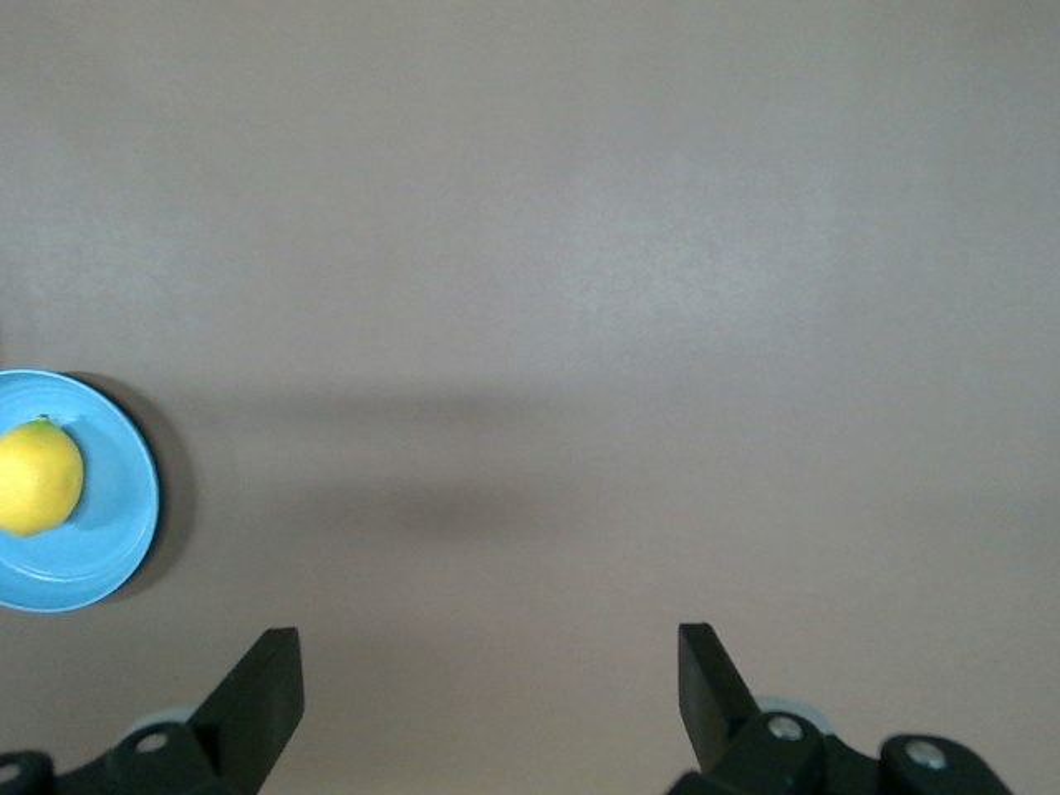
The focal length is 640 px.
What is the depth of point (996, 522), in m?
0.505
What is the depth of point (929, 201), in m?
0.480
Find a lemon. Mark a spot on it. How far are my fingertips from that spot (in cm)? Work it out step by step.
Where the fingertips would meet: pixel (491, 633), depth ≈ 16.4 cm
Lemon: pixel (38, 476), depth ≈ 47.4 cm
Ahead = object depth - fingertip depth = 47.4 - 16.4 = 31.0 cm
Right of the fingertips ≈ -35.9 cm
Down from the fingertips ≈ -0.3 cm
Straight-line distance = sqrt(ahead^2 + right^2 + down^2) = sqrt(31.0^2 + (-35.9)^2 + (-0.3)^2) = 47.4 cm
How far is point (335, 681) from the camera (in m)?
0.543
